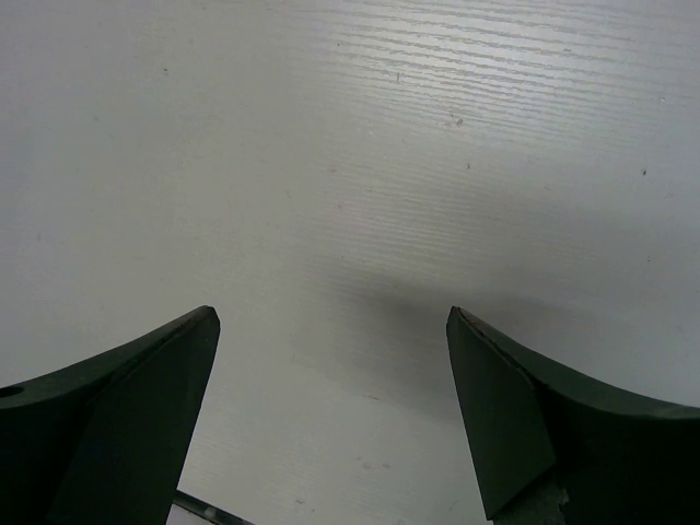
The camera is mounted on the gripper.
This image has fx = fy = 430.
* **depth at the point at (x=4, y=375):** 0.415 meters
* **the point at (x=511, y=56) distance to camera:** 0.205 meters
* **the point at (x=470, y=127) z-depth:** 0.220 meters
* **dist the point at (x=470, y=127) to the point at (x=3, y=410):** 0.216 meters
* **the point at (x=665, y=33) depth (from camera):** 0.184 meters
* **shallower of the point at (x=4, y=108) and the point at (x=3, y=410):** the point at (x=3, y=410)
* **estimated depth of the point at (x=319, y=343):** 0.285 meters
